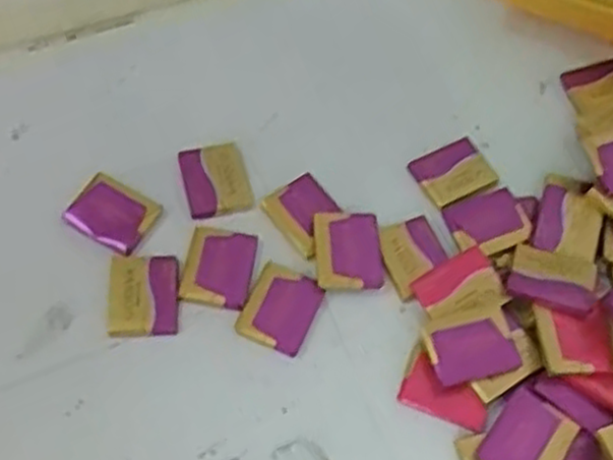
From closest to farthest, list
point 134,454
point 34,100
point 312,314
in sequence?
point 134,454
point 312,314
point 34,100

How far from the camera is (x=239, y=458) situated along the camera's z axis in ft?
1.14

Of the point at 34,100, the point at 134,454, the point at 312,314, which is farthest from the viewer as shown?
the point at 34,100

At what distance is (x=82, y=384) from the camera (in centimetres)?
35.8

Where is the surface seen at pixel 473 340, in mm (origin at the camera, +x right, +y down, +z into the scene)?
(76, 50, 364)

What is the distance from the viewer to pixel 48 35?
45.8cm

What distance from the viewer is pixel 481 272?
0.39 meters

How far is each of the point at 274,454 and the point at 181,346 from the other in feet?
0.21

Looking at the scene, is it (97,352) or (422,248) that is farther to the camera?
(422,248)

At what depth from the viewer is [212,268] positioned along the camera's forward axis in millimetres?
385

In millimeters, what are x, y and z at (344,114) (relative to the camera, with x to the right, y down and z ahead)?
(21, -65, 449)

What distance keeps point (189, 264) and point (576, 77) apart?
9.75 inches

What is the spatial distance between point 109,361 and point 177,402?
0.04 meters

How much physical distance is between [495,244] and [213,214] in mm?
141

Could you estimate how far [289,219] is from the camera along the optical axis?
1.315 feet

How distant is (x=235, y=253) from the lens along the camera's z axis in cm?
39.2

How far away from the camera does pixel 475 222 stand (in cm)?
40.6

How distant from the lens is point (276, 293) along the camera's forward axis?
0.38 m

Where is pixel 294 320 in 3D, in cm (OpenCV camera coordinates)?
(-0.6, 4.2, 37.6)

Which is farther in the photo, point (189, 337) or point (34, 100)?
point (34, 100)

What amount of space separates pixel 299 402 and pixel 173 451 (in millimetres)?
59

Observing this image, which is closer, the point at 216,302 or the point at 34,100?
the point at 216,302
